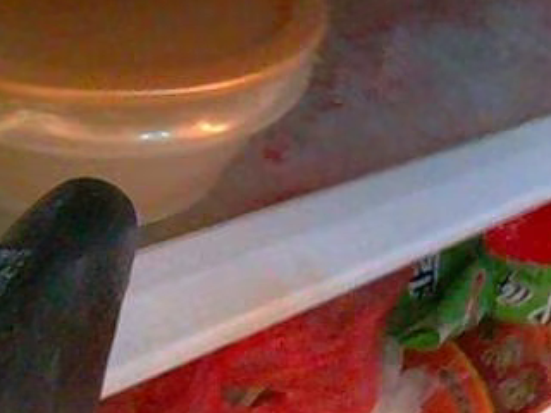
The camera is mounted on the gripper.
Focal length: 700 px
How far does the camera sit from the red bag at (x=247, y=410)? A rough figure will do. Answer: Approximately 35 cm
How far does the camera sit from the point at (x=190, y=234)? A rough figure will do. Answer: Approximately 20 cm
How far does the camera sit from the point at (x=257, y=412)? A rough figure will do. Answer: Approximately 35 cm
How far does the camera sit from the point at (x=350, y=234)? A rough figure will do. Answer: Approximately 21 cm
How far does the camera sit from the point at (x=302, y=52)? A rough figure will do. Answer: Approximately 20 cm
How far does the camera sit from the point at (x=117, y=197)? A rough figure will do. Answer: Approximately 10 cm
